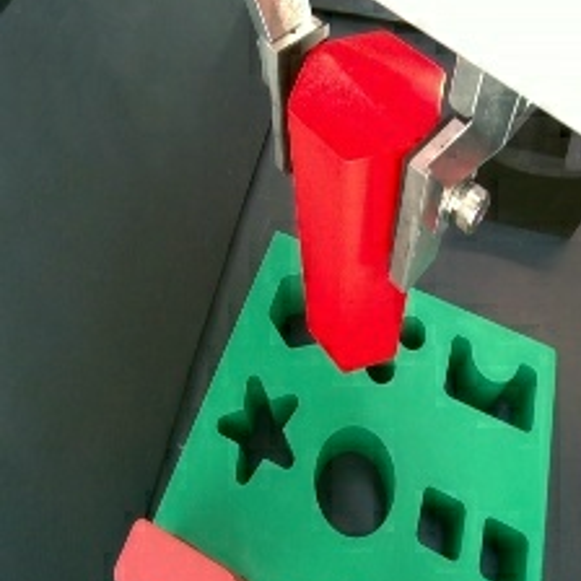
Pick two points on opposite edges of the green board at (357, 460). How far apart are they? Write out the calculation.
True span ≈ 22.8 cm
Edge pixels: (208, 397), (543, 538)
Apparent span = √((543 − 208)² + (538 − 397)²) = 363 px
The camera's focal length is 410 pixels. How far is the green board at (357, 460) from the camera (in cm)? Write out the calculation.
Depth = focal length × true span / apparent span = 410 × 22.8 / 363 = 25.8 cm
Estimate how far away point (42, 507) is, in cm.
25.0
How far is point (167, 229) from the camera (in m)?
0.342
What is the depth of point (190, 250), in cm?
35.6
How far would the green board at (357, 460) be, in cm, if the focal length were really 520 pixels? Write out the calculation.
Depth = focal length × true span / apparent span = 520 × 22.8 / 363 = 32.7 cm
